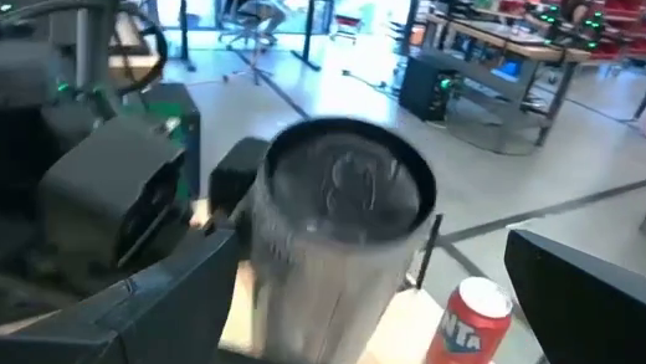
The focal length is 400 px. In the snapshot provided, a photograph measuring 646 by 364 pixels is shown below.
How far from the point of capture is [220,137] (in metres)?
2.871

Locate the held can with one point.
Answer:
(341, 210)

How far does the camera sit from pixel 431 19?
3.647 metres

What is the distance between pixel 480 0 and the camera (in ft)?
11.351

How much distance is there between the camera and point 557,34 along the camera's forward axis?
301.2 centimetres

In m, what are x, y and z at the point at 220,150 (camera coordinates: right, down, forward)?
(-0.668, -0.205, 2.689)

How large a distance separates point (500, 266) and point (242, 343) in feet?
6.027

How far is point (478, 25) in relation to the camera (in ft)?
10.905

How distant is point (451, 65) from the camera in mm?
3426

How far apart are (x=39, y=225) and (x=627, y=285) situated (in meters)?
0.211

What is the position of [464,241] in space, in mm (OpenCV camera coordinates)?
(773, 326, 2170)

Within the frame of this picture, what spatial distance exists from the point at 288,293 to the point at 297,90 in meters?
3.874

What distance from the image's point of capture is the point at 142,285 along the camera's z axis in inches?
2.90

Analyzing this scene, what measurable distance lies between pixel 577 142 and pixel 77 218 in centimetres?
430.0

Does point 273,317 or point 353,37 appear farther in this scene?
point 353,37

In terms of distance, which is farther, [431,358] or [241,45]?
[241,45]

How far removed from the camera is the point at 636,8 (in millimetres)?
4033

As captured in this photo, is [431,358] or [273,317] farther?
[431,358]
